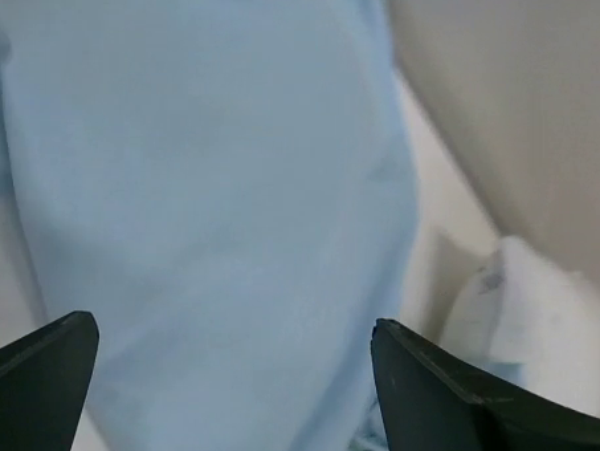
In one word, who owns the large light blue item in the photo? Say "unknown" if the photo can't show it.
Unknown
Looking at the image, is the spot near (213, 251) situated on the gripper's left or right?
Left
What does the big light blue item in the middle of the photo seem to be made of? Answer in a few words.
Soft fabric or cloth
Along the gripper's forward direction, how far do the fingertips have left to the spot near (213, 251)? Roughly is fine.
Around 7in
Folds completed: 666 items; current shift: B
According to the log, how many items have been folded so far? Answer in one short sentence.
So far, 666 items have been folded.
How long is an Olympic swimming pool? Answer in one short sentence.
An Olympic swimming pool is 50 metres long.
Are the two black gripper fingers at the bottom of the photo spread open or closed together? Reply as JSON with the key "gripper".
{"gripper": "open"}
